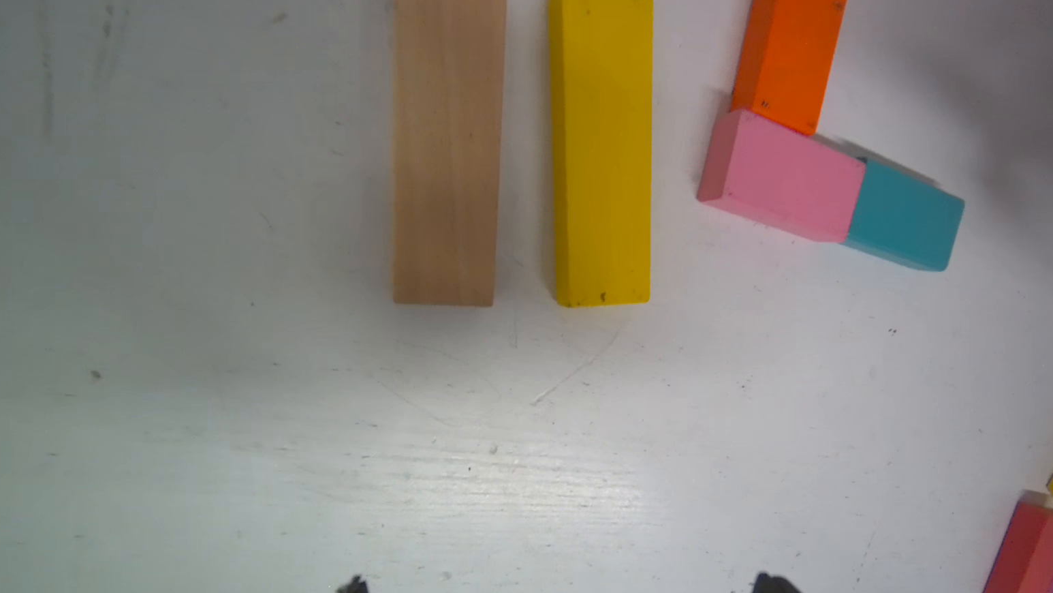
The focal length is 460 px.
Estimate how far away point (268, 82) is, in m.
0.120
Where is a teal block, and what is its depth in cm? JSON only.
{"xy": [907, 216], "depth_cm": 17.6}
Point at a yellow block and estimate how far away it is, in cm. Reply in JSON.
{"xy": [603, 9], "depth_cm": 13.3}
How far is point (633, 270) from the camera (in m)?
0.148
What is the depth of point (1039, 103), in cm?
20.8
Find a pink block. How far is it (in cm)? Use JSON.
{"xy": [776, 179], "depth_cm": 15.6}
